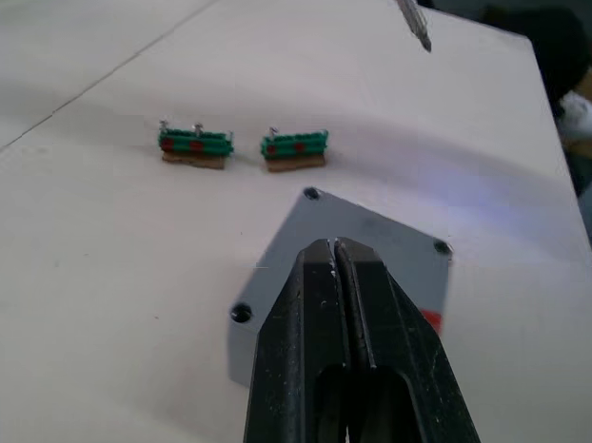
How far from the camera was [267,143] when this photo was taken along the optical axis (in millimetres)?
256

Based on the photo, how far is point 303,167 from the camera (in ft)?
0.880

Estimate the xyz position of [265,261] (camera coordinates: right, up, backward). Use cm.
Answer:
(-1.2, -1.6, -15.0)

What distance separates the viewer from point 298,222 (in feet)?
0.546

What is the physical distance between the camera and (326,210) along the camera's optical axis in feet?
0.568

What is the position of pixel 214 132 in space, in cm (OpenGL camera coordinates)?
(-6.1, 6.7, -27.9)

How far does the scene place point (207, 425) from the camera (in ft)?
0.507

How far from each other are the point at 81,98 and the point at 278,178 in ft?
0.548

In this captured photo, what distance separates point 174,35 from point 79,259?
10.43 inches

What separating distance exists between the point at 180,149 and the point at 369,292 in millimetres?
216

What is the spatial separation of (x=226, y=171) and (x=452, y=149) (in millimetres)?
188

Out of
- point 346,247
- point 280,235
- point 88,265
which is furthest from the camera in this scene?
point 88,265

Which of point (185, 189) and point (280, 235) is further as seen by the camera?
point (185, 189)

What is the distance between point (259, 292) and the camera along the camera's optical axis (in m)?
0.140

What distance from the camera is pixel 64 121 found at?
264 millimetres

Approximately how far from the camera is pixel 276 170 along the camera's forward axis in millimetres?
261

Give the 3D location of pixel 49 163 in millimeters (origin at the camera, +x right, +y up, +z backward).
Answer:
(-158, 37, -236)

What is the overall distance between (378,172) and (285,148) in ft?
0.238

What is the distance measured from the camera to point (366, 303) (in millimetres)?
66

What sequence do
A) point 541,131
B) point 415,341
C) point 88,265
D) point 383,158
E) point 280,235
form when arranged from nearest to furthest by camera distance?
point 415,341 → point 280,235 → point 88,265 → point 383,158 → point 541,131

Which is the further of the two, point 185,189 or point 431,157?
point 431,157

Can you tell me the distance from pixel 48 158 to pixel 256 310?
0.193 meters
